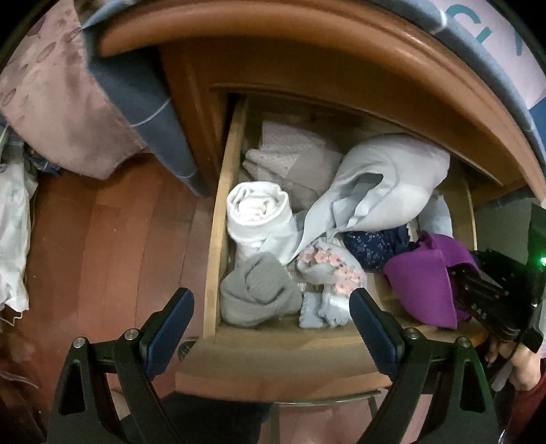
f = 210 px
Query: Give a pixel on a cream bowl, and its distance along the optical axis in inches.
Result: no cream bowl in this image
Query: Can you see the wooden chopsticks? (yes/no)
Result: no
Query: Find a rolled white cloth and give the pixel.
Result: 256,208
